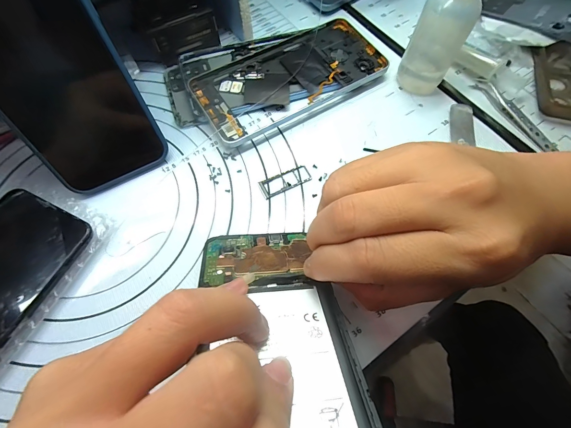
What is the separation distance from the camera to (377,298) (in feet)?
0.49

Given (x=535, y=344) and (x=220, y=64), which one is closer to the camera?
(x=220, y=64)

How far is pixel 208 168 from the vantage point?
0.23 meters

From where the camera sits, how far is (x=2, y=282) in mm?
321

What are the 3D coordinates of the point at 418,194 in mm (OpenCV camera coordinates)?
(53, -8, 119)

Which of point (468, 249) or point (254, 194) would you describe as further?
point (254, 194)

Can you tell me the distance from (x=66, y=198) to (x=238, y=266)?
0.14 meters

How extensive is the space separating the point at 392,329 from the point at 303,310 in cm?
7.0

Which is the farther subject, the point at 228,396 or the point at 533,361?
the point at 533,361

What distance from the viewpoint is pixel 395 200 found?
121 millimetres

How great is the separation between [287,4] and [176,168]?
21.9 centimetres

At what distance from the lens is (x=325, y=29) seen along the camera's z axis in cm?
27.8

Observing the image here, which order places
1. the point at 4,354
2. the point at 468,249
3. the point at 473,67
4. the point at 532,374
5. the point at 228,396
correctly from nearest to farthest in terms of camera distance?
1. the point at 228,396
2. the point at 468,249
3. the point at 4,354
4. the point at 473,67
5. the point at 532,374

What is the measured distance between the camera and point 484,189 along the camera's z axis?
11.0 cm

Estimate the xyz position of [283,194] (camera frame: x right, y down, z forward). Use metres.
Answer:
(-0.002, -0.014, 0.221)

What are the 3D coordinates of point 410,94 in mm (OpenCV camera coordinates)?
(110, -106, 262)

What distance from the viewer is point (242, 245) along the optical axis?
189mm

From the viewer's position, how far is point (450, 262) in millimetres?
113

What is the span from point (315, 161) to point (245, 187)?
5.8 cm

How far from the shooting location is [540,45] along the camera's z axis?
0.26 meters

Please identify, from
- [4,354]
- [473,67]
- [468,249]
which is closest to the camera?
[468,249]

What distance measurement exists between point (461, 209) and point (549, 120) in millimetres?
218

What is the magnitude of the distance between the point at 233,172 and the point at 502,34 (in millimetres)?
276
